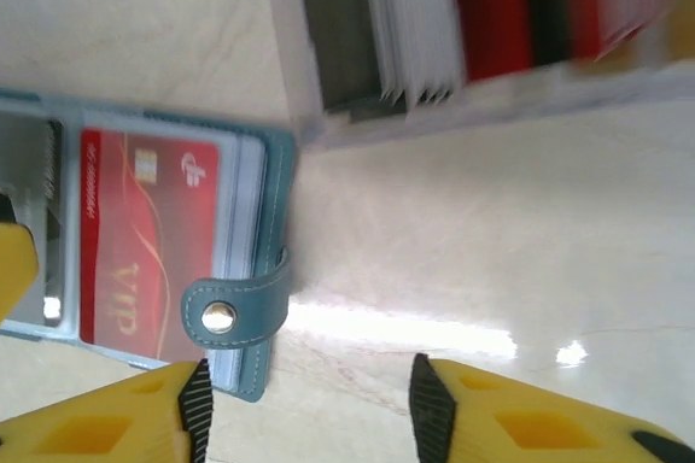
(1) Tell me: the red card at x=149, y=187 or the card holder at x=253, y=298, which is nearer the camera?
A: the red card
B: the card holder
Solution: B
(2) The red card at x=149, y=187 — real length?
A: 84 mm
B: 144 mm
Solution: A
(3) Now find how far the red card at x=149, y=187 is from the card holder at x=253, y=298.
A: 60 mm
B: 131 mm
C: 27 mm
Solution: A
